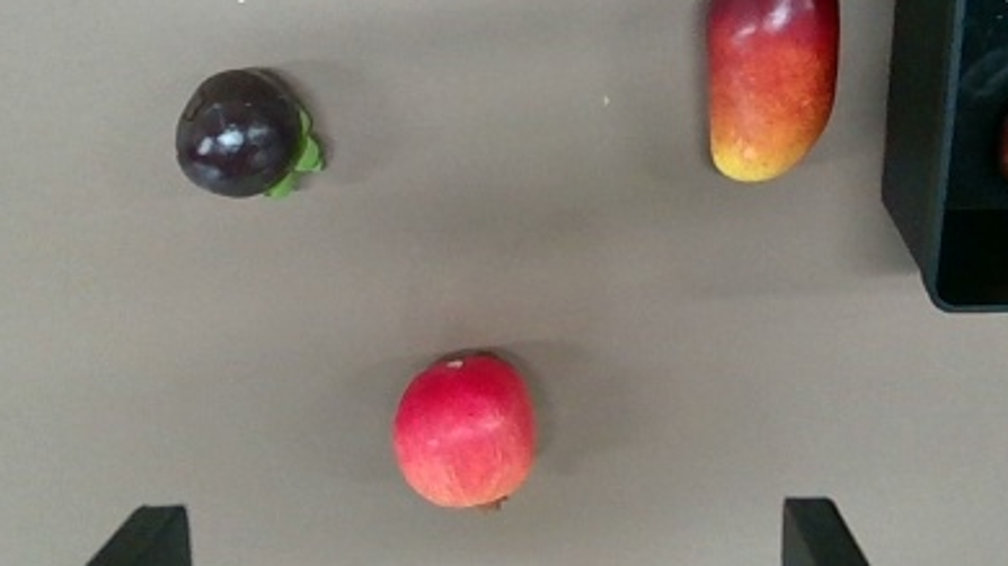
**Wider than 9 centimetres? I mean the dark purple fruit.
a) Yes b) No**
b

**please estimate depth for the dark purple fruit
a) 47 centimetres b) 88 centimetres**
a

